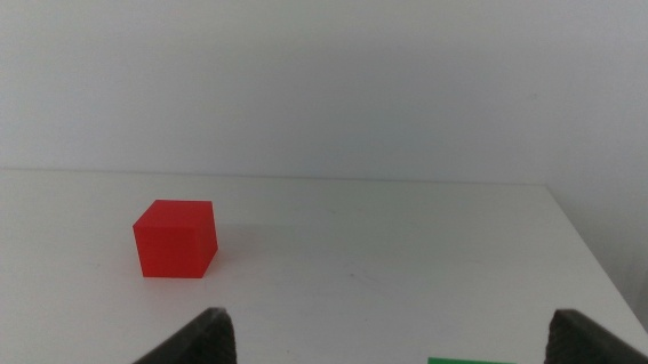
Should the jaws be shifted right to match up with the red cube?
no
How far does the TCP still need to travel forward to reach the level of the red cube (centimetres)?
roughly 30.1 cm
